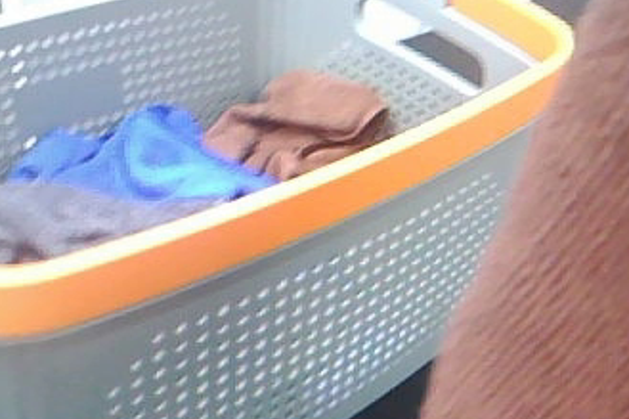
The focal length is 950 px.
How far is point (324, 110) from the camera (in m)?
0.616
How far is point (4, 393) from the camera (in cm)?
35.7
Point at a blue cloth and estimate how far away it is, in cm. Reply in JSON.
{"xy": [132, 155], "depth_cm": 57.0}
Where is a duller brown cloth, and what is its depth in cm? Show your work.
Position in the image: (304, 115)
Edges: (227, 154), (372, 89)
Span in the image = √((372 - 227)² + (154 - 89)²) = 159 px
Actual span ≈ 10.2 cm
Depth = focal length × actual span / span in the image = 950 × 10.2 / 159 = 60.9 cm
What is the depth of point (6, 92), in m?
0.539
